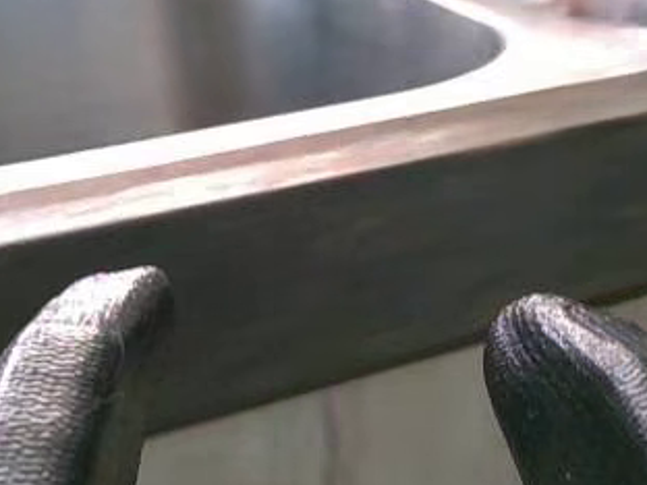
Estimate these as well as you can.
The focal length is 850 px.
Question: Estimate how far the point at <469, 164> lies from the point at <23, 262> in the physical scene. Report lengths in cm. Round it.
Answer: I'd say 14 centimeters.

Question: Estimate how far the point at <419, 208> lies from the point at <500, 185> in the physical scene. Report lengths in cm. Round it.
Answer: I'd say 3 centimeters.

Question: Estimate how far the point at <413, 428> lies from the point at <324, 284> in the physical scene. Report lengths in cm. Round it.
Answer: I'd say 10 centimeters.

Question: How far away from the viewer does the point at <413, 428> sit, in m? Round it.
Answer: The depth is 0.34 meters.

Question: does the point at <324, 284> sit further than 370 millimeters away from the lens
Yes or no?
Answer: No.

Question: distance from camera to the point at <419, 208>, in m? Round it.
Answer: Approximately 0.26 meters.

